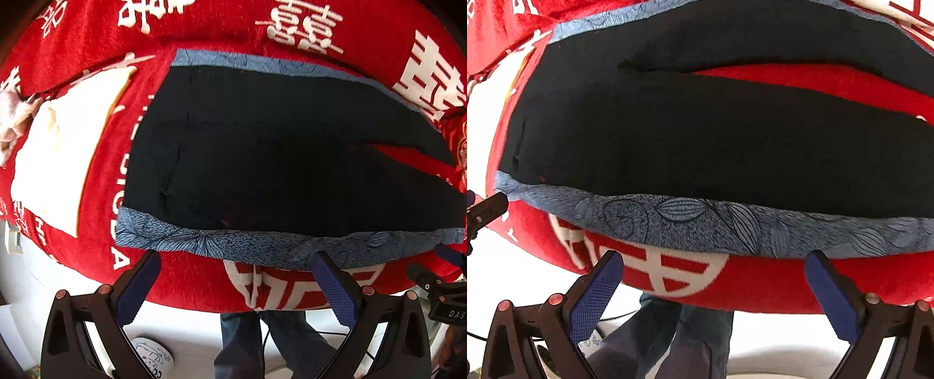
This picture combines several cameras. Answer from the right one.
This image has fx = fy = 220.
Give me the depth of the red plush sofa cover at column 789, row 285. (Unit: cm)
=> 16.2 centimeters
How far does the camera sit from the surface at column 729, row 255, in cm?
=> 17.0 centimeters
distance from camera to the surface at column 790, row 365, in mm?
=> 617 millimeters
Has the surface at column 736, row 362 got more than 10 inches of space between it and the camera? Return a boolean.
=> true
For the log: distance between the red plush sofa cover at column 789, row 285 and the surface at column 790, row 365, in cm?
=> 84.9 centimeters
